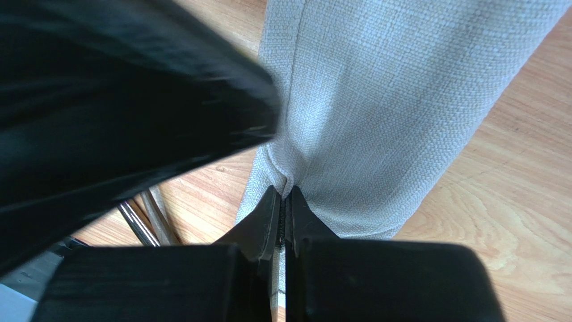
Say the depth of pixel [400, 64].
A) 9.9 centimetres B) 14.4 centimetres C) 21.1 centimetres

A

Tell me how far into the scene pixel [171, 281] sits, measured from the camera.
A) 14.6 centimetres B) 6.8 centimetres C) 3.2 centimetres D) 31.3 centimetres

C

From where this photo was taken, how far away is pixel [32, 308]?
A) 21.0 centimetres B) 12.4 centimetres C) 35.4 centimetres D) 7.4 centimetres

C

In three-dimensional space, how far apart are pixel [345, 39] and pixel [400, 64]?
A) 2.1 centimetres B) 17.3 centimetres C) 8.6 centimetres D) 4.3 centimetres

A

